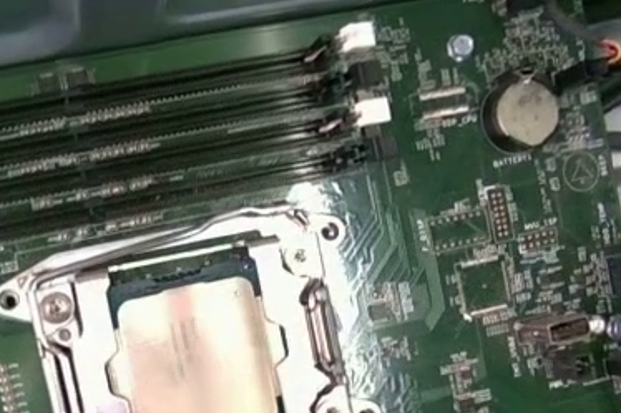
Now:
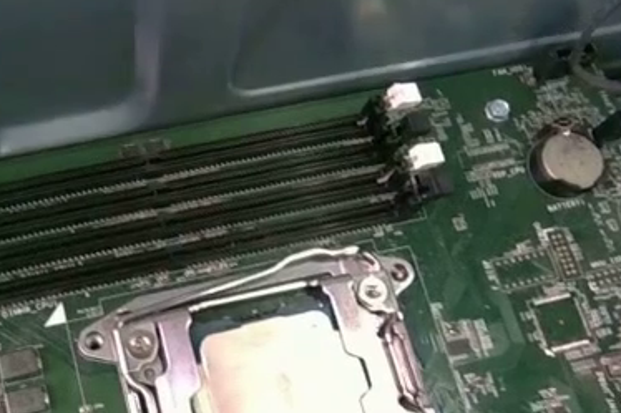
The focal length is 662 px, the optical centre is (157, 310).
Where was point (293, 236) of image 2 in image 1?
[223, 189]
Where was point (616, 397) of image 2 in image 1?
[522, 361]
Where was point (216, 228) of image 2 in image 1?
[142, 177]
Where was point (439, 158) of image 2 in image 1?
[384, 116]
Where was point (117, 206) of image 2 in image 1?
[33, 150]
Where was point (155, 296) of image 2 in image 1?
[73, 252]
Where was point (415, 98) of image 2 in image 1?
[369, 42]
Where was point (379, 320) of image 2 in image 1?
[303, 285]
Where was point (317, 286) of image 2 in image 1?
[244, 247]
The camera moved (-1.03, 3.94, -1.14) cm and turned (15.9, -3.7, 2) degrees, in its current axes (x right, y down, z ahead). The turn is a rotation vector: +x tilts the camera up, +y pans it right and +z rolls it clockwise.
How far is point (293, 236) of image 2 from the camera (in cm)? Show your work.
Match in image 1: (223, 189)
Lens distortion: small
Without the rotation = (223, 189) rotated by (-15.9, 3.7, -2) degrees = (265, 371)
Shift in y = 371 - 236 = 135 px
Pixels from centre = 371 - 310 = 61 px
Depth = (focal length * move down - pixels from centre * move ahead) / shift = (662 * 3.94 - 61 * (-1.14)) / 135 = (2608.28 - (-69.54)) / 135 = 2677.82 / 135 = 19.8 cm
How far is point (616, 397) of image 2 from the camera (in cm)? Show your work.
Match in image 1: (522, 361)
Lens distortion: too large to triangulate
Depth: about 19.4 cm
